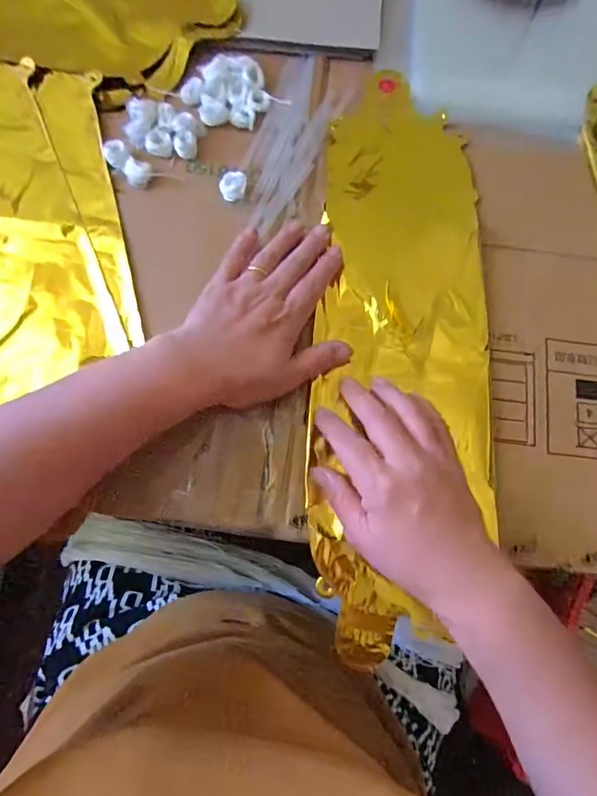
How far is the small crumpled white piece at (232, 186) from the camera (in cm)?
37.7
